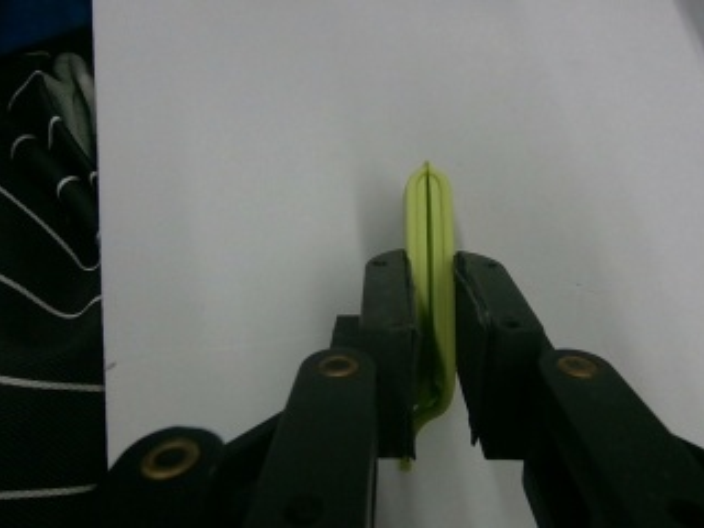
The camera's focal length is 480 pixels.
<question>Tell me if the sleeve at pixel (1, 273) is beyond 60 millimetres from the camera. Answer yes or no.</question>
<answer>yes</answer>
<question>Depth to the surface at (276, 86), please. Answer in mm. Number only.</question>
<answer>138</answer>
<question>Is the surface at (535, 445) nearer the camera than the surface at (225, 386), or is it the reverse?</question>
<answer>surface at (535, 445)</answer>
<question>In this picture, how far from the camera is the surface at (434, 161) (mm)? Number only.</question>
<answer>132</answer>
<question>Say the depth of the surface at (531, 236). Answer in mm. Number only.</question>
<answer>126</answer>
